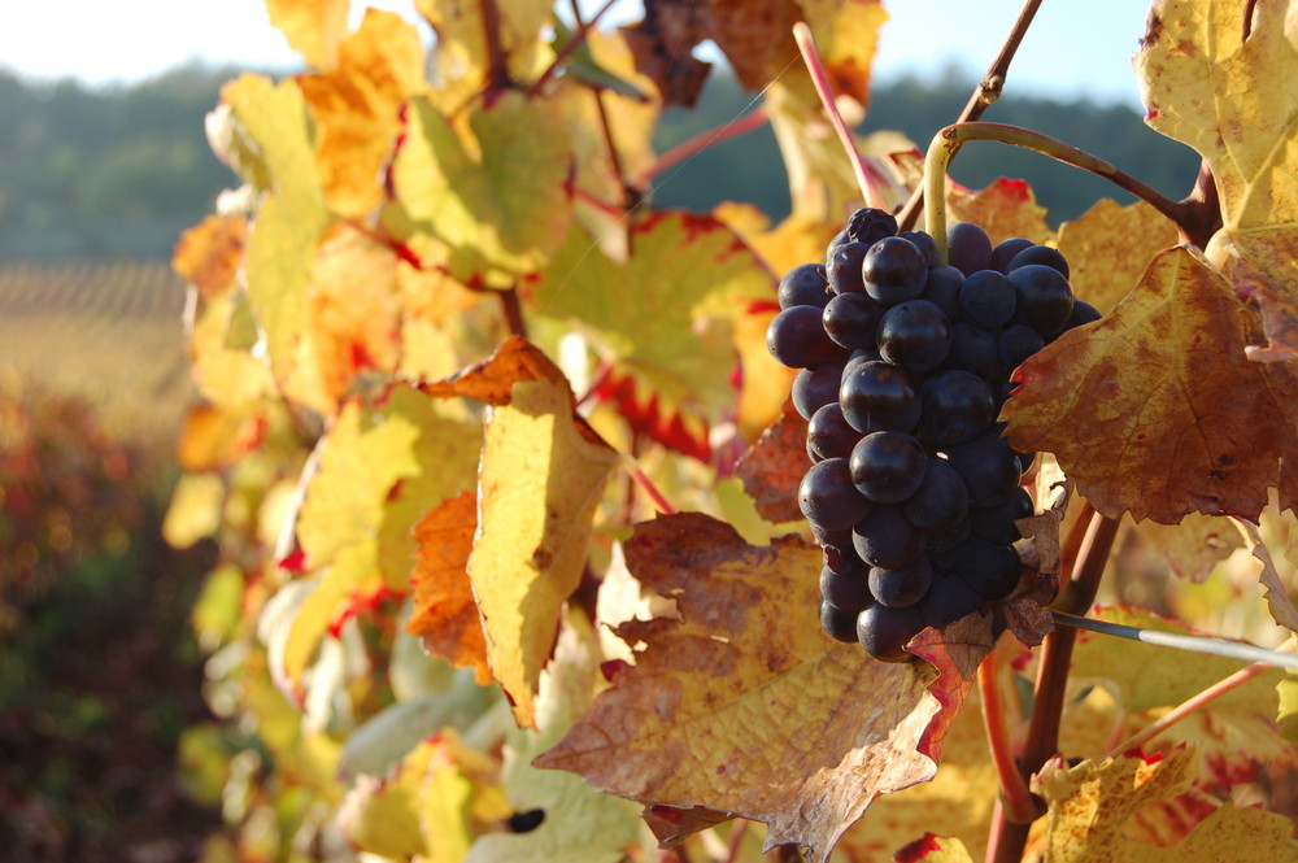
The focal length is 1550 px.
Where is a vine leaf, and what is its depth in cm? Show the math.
Location: (530, 509)
Edges: (526, 727), (530, 345)
Span in the image = √((530 - 526)² + (727 - 345)²) = 382 px
Real span ≈ 9.5 cm
Distance = focal length × real span / span in the image = 1550 × 9.5 / 382 = 38.5 cm
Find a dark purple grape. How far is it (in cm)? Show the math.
Location: (888, 466)
Edges: (850, 471), (927, 461)
Span in the image = √((927 - 850)² + (471 - 461)²) = 78 px
Real span ≈ 1.4 cm
Distance = focal length × real span / span in the image = 1550 × 1.4 / 78 = 27.8 cm
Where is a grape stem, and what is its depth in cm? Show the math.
Location: (1036, 144)
Edges: (924, 162), (1189, 206)
Span in the image = √((1189 - 924)² + (206 - 162)²) = 269 px
Real span ≈ 5.2 cm
Distance = focal length × real span / span in the image = 1550 × 5.2 / 269 = 30.0 cm
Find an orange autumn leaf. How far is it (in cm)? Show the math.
Location: (1158, 400)
Edges: (1018, 392), (1288, 410)
Span in the image = √((1288 - 1018)² + (410 - 392)²) = 271 px
Real span ≈ 5.2 cm
Distance = focal length × real span / span in the image = 1550 × 5.2 / 271 = 29.7 cm
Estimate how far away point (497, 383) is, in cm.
38.3
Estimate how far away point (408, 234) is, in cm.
51.2
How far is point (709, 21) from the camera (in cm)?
52.9
